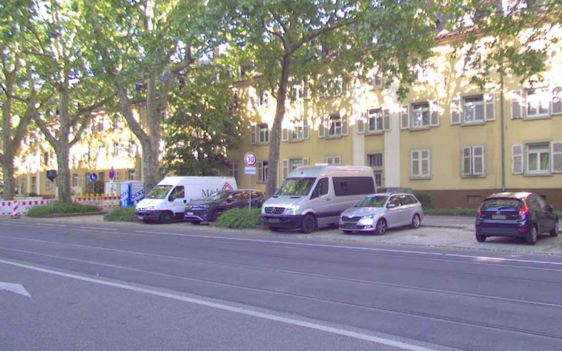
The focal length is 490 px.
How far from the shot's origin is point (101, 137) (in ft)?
182

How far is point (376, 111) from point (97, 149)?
3549cm

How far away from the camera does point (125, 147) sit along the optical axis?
5189 cm

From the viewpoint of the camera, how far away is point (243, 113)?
134 ft

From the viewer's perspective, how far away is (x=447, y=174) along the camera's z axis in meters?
28.3

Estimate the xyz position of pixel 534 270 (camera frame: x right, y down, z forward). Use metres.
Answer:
(4.55, 1.66, 8.47)

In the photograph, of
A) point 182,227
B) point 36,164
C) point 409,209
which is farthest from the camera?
point 36,164

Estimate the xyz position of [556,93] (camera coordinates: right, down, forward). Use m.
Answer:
(14.21, -4.13, 24.32)

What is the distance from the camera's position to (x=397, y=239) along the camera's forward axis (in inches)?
646

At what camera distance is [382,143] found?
3145 cm

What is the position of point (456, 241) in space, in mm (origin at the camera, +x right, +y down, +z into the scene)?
(5517, 2022, 15027)

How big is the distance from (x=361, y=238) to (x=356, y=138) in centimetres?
1682

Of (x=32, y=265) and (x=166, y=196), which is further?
(x=166, y=196)

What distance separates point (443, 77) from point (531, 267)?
21.9m

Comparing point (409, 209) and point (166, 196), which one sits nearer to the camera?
point (409, 209)

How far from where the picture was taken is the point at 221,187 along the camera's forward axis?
2731cm

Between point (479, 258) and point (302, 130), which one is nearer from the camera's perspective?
point (479, 258)

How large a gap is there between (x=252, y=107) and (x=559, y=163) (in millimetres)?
23221

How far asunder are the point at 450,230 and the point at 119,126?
1660 inches

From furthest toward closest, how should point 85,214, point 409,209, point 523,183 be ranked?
point 85,214, point 523,183, point 409,209

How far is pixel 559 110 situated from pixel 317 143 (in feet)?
52.7

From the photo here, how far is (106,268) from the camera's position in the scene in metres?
9.78

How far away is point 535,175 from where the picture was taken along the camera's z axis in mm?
24962
